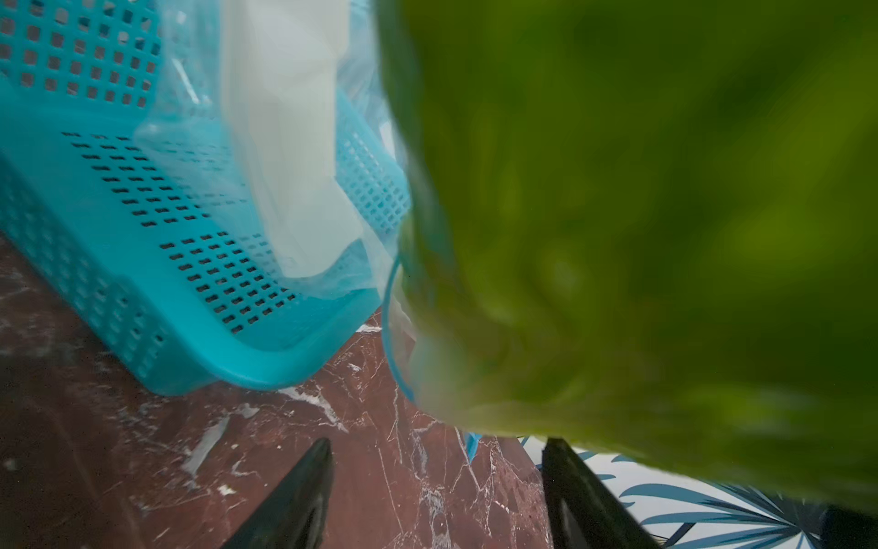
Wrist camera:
how far left or right do the fingers have to go to be in line with the basket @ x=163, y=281
Round it. Say it as you would aloud.
left by nine centimetres
Tell me the along-axis distance from the gripper's tips to the basket. Round it. Say it as you would aloud.
three centimetres
